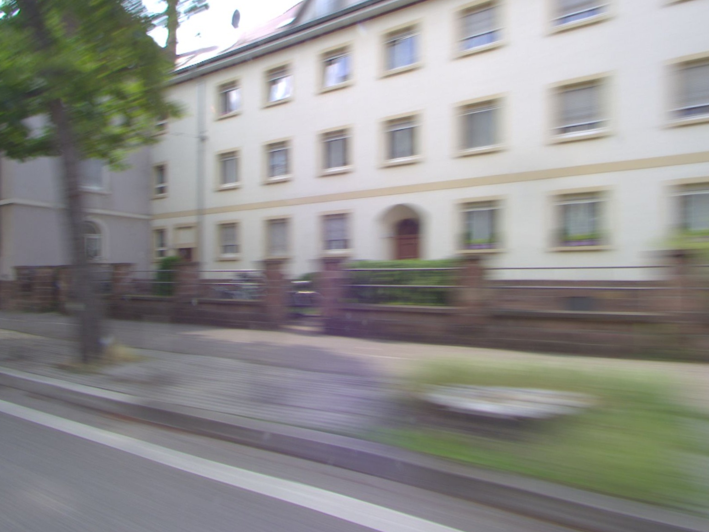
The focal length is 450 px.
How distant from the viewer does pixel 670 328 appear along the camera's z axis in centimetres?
690

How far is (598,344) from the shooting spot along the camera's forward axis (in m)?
7.29

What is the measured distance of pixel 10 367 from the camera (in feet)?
22.6

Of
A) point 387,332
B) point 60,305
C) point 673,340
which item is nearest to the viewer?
point 673,340

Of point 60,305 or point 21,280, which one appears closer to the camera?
point 60,305

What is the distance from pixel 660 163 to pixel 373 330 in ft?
29.0

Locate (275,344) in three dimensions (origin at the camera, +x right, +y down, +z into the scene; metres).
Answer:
(-1.55, 1.47, 8.75)

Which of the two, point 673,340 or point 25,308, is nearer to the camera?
point 673,340

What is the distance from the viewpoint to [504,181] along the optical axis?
13.9 m

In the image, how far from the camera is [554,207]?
13.2 metres

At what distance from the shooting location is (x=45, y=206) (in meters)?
17.7

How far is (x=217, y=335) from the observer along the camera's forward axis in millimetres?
9910

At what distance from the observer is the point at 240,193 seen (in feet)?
62.9

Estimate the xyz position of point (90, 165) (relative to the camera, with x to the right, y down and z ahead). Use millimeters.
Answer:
(-11680, -4272, 19498)

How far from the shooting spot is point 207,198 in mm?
20100

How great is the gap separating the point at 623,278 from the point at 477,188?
15.3ft

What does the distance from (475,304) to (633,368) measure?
2566 millimetres

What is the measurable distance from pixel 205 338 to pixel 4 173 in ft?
46.3

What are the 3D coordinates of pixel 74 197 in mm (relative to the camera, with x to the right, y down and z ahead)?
(-4458, -1039, 6995)

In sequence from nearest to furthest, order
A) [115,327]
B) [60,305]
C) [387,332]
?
[387,332]
[115,327]
[60,305]

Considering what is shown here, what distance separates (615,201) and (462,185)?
421 cm

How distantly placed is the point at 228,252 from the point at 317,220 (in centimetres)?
506

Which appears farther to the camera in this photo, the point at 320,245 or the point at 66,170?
the point at 320,245
